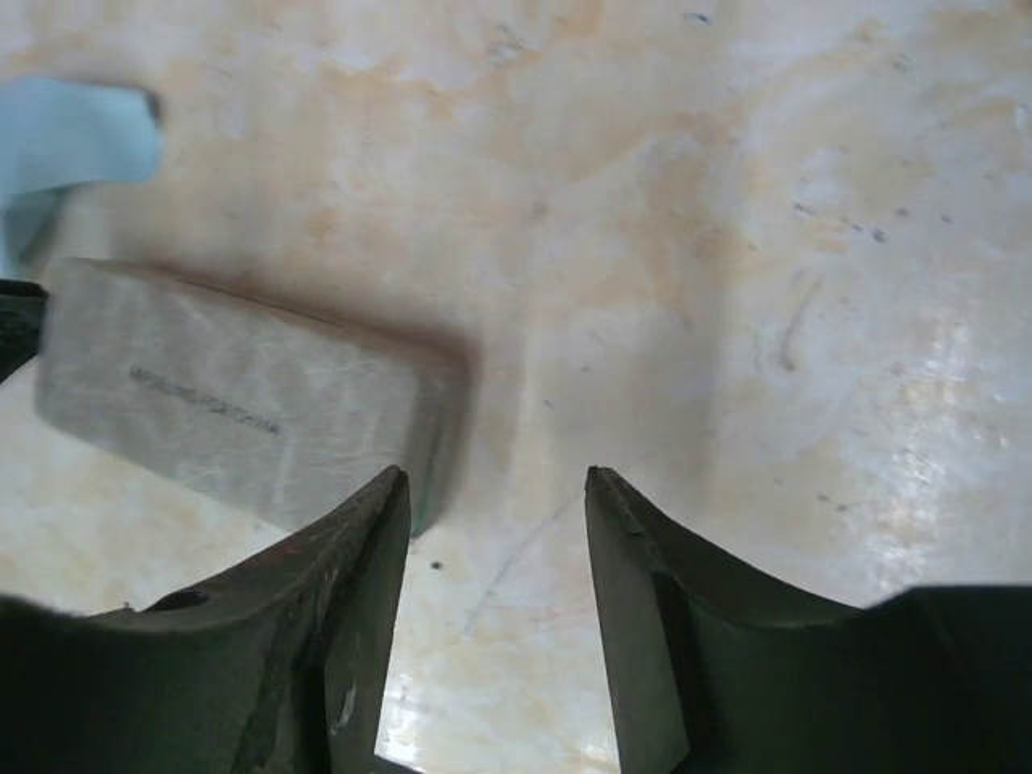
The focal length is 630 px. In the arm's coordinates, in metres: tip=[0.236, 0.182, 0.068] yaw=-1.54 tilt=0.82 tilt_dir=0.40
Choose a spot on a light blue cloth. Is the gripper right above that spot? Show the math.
Light blue cloth: pixel (70, 136)
Going straight down, the gripper lands at: (570, 434)
Error right in the picture ≈ -0.199 m
Error up in the picture ≈ 0.107 m
Picture right, in the arm's axes = (cos(yaw), sin(yaw)) = (cos(-1.54), sin(-1.54)) = (0.031, -1.000)
Picture up, in the arm's axes = (-sin(yaw), cos(yaw)) = (1.000, 0.031)
Move = error right × picture right + error up × picture up = -0.199 × (0.031, -1.000) + 0.107 × (1.000, 0.031) = (0.101, 0.202) m
Target = tip + move = (0.236, 0.182) + (0.101, 0.202) = (0.337, 0.384) m
Length of the move = √(0.101² + 0.202²) = 0.226 m
Lined up (within 0.02 m)? 0.226 ≥ 0.02, so no
